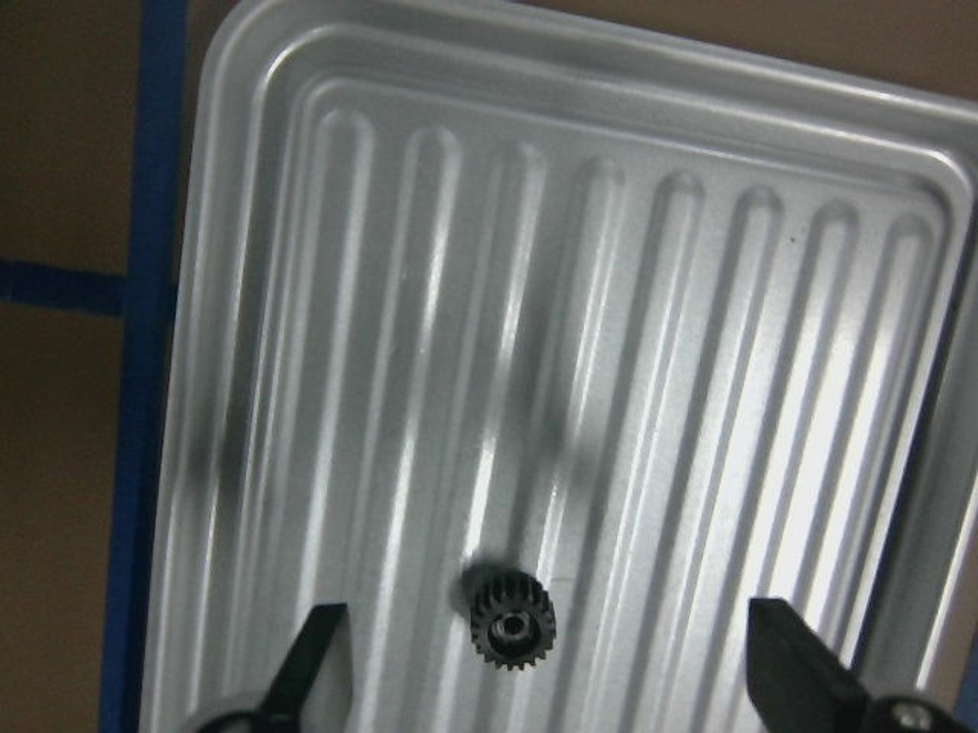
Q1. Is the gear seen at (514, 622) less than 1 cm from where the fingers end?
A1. no

